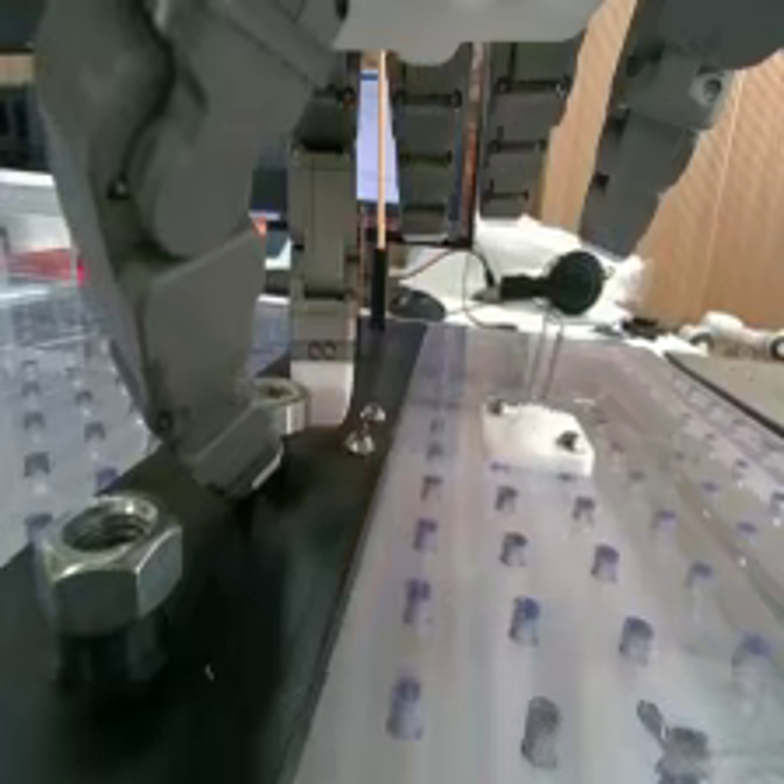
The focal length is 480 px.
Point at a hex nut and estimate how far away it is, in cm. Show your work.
Position in the image: (106, 568)
Endpoints: (85, 512), (138, 618)
Apparent size = √((138 − 85)² + (618 − 512)²) = 119 px
Real size ≈ 1.8 cm
Distance from the camera = focal length × real size / apparent size = 480 × 1.8 / 119 = 7.3 cm
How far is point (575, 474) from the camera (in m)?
0.171
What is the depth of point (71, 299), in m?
0.357
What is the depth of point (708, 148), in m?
2.169
